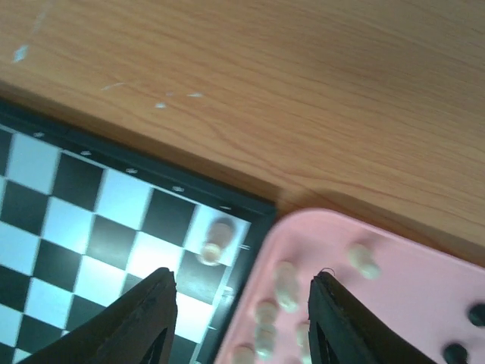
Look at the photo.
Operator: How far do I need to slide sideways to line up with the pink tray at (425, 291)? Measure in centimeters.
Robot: 12.0 right
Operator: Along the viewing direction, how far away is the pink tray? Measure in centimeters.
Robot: 19.7
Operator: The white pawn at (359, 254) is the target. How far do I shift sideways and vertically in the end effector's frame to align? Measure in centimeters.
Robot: 7.2 right, then 5.1 down
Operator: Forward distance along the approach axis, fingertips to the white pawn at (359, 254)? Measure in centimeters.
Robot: 7.9
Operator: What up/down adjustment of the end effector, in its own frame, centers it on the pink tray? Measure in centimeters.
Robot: 8.0 down
